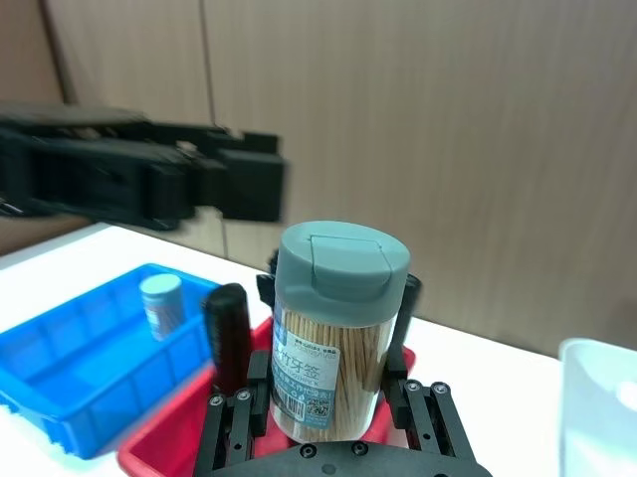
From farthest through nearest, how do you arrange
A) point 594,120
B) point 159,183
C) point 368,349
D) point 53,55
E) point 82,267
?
point 53,55 > point 82,267 > point 594,120 > point 368,349 > point 159,183

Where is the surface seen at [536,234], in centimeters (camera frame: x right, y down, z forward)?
(26.5, -0.6, 46.8)

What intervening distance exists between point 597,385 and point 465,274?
0.198 m

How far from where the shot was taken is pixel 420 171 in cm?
51.2

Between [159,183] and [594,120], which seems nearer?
[159,183]

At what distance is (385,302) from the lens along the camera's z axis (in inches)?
4.75

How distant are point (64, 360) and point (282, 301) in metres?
0.491

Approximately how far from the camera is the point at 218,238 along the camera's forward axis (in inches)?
29.57

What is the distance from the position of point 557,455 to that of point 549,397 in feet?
0.664

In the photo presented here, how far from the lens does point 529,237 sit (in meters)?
0.474

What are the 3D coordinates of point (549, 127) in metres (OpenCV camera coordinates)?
(0.253, -0.121, 0.423)

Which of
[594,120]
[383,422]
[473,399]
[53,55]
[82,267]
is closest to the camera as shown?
[383,422]

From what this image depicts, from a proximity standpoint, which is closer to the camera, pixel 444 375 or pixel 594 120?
pixel 594 120

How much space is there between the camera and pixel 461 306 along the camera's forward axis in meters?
0.553

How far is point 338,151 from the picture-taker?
1.838ft

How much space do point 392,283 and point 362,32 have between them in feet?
1.503

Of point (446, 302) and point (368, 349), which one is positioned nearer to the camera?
point (368, 349)

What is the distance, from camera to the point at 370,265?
117 millimetres

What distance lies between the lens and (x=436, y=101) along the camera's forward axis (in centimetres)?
47.2

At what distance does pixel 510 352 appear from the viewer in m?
0.523

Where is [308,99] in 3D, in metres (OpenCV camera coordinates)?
(-0.013, -0.198, 0.555)

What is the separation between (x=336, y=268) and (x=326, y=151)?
477mm

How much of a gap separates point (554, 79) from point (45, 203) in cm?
46.8
